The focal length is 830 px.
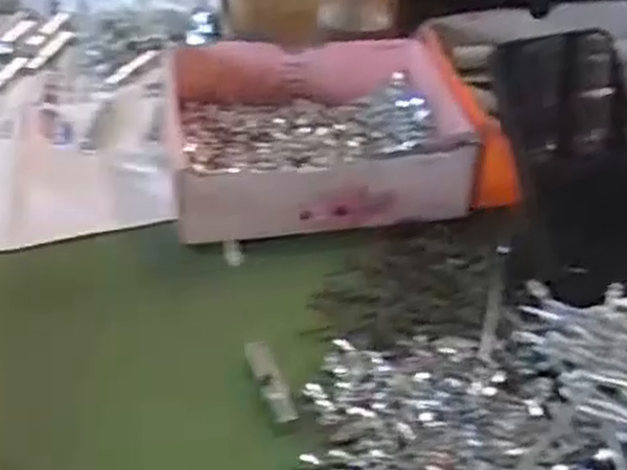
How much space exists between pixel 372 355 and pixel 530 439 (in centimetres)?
8.5

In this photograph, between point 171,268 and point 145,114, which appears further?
point 145,114

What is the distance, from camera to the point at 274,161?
0.51 meters

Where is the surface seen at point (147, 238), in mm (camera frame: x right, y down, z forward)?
(-96, 2, 478)

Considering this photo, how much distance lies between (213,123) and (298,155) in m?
0.06

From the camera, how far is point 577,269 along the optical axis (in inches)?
19.34

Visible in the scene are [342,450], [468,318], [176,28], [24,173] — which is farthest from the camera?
[176,28]

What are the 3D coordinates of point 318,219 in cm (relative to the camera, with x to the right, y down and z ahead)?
(0.3, -0.9, 48.2)

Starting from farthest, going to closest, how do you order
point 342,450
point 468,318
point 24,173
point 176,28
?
point 176,28
point 24,173
point 468,318
point 342,450

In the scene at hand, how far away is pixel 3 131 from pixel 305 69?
0.21 meters

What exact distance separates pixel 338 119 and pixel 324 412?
22.4cm

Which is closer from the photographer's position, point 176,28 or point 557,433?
point 557,433

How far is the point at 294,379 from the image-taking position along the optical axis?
1.352 ft

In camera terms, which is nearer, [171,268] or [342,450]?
[342,450]

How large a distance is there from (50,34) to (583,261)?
1.418ft

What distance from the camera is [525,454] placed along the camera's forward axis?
1.245ft

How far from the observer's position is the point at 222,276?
1.528ft

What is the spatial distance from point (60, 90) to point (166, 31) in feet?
0.33

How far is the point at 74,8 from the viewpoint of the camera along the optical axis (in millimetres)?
684

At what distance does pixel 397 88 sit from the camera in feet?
1.82

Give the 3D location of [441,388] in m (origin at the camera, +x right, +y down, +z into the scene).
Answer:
(0.062, 0.074, 0.405)

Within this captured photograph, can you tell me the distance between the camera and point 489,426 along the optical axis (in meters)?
0.39

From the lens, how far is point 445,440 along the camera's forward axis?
38.3 cm
